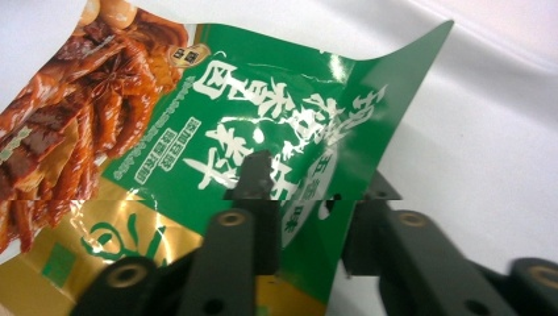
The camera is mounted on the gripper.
Question: What's the z-distance of the glossy green-and-red snack pouch at pixel [263, 132] from the camera, in mm?
Answer: About 131 mm.

Question: how far away is point [23, 279] from the camera in this shot
In mm, please.
Answer: About 121 mm.

Question: Range to point [17, 273], in mm?
Answer: About 123 mm.

Question: Distance from camera: which is greater, point [182, 221] or point [248, 78]?
Answer: Point [248, 78].

